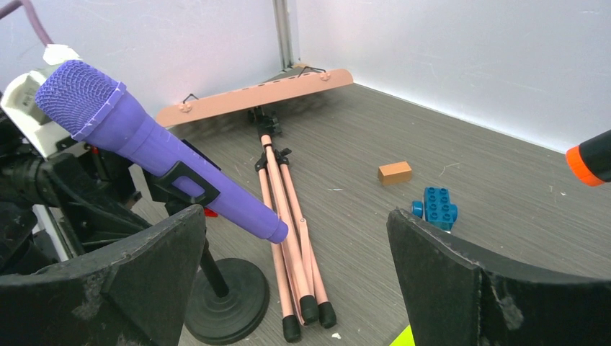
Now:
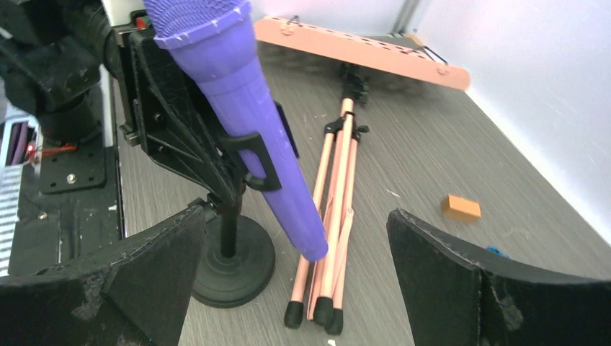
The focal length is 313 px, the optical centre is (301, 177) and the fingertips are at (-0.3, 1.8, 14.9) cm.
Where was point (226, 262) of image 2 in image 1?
[222, 300]
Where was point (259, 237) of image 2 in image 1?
[242, 267]
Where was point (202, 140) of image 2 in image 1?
[131, 219]
